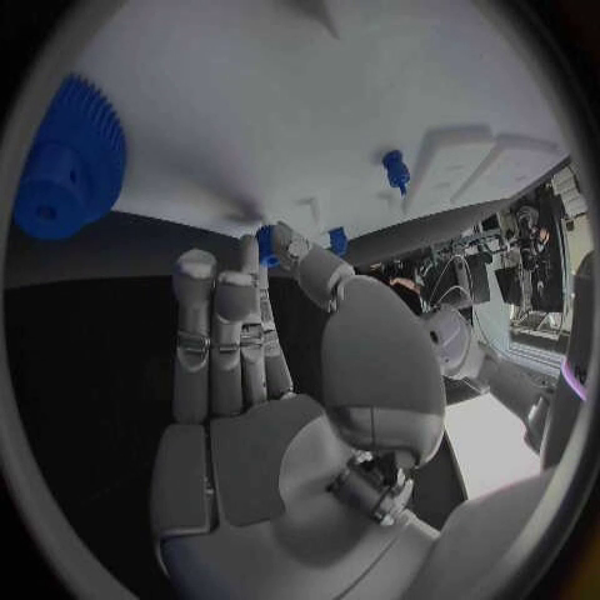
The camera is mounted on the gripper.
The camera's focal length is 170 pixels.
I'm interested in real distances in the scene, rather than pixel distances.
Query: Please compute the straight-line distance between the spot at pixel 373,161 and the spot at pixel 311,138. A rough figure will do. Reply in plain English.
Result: It's about 5 centimetres.
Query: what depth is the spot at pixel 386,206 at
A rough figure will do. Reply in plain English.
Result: 16 centimetres from the camera.
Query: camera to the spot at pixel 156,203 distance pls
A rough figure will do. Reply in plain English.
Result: It's 7 centimetres away.
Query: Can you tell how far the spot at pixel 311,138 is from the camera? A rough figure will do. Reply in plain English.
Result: Approximately 7 centimetres.
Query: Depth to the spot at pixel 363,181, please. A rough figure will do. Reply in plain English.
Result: The camera is 11 centimetres from the spot at pixel 363,181.
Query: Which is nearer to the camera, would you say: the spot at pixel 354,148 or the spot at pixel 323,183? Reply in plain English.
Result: The spot at pixel 354,148 is the nearer one.
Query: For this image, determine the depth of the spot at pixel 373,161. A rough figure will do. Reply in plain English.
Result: The depth is 9 centimetres.
